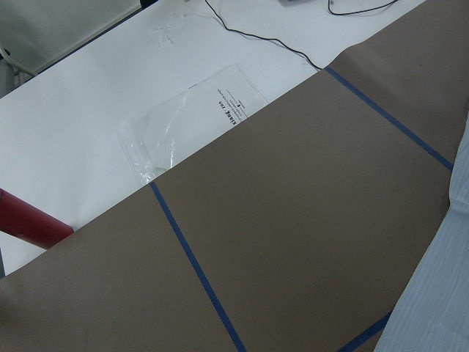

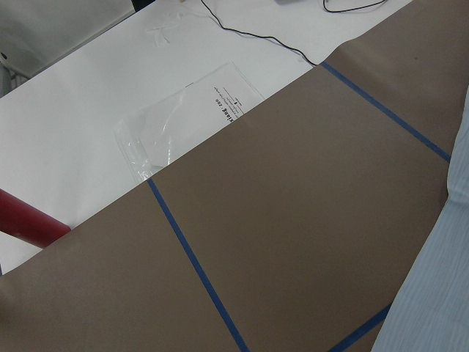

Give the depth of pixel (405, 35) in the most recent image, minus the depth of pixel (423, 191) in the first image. 14.0 centimetres
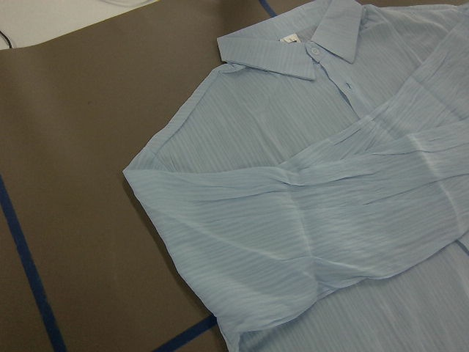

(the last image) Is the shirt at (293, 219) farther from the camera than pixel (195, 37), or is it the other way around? pixel (195, 37)
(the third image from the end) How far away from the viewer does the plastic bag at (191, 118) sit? 81.7 centimetres
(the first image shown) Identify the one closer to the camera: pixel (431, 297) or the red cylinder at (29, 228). pixel (431, 297)
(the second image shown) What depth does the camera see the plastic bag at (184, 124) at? 80.7 centimetres
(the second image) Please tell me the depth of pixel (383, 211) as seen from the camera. 49.6 centimetres
